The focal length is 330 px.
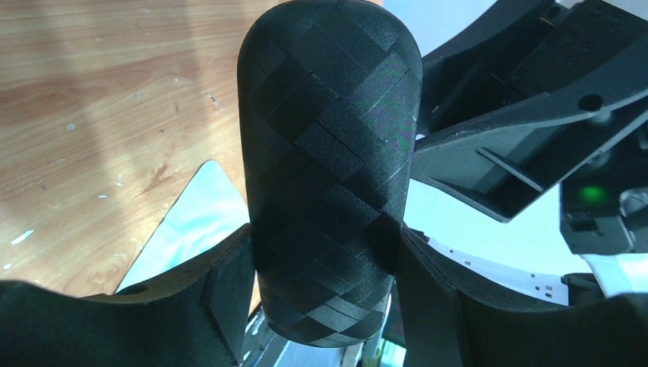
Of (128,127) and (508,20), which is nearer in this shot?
(508,20)

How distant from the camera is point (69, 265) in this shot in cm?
16.8

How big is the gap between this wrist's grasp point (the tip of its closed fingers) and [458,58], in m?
0.11

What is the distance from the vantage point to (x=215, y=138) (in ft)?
0.82

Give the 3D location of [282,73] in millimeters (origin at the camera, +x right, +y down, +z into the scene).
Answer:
(-14, -34, 98)

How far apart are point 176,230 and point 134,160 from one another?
0.06 metres

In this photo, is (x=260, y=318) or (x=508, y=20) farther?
(x=260, y=318)

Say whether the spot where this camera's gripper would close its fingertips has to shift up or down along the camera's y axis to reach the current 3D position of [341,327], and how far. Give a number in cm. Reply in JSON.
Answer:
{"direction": "down", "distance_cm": 3.9}

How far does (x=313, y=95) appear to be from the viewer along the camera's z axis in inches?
3.88

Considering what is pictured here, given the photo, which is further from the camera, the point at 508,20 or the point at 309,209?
the point at 508,20

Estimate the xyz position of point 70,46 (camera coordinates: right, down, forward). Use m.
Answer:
(-0.118, -0.064, 0.148)

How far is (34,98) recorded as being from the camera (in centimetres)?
14.0

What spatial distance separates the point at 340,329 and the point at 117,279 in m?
0.15

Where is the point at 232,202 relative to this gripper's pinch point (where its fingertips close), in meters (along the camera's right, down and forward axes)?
(-0.084, -0.005, 0.139)

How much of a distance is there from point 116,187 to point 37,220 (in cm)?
3.9

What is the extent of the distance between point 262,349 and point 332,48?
39.8cm

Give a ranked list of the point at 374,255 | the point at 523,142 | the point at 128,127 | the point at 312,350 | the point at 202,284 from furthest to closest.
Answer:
the point at 312,350, the point at 128,127, the point at 523,142, the point at 374,255, the point at 202,284

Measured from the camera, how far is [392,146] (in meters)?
0.11

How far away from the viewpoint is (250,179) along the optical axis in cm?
12.0

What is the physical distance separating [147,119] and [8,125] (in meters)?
0.07

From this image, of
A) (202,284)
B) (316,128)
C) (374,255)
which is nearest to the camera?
(202,284)

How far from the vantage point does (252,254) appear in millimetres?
128

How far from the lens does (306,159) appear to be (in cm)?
10.6

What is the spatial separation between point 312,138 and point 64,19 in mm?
133

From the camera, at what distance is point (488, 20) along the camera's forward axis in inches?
6.56

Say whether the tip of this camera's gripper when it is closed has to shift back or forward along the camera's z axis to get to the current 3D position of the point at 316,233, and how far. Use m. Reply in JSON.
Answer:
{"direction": "back", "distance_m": 0.033}

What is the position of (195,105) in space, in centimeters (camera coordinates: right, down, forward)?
(-9.2, -5.6, 22.5)
